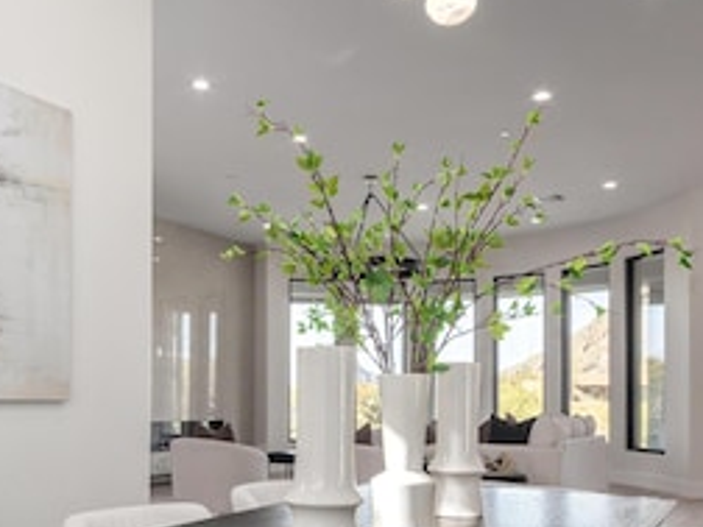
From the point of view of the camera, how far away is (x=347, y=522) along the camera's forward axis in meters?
1.55

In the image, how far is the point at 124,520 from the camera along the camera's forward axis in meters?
2.10

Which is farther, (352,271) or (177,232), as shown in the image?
(177,232)

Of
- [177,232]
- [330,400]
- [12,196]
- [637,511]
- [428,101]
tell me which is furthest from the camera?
[177,232]

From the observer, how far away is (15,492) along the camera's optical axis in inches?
119

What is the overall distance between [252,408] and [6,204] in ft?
30.3

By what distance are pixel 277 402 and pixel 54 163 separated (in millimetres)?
8986

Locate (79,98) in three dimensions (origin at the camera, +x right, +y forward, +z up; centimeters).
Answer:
(-103, 348, 61)

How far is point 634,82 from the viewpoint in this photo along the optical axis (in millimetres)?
6493

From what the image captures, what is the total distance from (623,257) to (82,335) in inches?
328

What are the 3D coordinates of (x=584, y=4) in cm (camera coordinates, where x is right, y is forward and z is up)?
(124, 524, 137)

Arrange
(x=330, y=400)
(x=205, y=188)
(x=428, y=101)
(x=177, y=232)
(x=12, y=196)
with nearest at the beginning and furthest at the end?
(x=330, y=400)
(x=12, y=196)
(x=428, y=101)
(x=205, y=188)
(x=177, y=232)

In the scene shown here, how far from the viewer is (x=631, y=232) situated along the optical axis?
10863mm

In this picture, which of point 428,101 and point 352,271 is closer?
point 352,271

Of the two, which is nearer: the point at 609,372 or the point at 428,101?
the point at 428,101

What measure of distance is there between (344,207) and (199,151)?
7.52ft

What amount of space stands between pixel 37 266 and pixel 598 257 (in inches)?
77.7

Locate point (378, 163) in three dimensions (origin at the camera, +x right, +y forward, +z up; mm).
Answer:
(216, 8283, 856)

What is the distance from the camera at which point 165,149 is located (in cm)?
782

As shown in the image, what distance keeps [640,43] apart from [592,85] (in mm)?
740

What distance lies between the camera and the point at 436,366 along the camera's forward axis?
1958 mm

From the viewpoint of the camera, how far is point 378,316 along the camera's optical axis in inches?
74.9

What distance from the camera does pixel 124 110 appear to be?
12.2ft
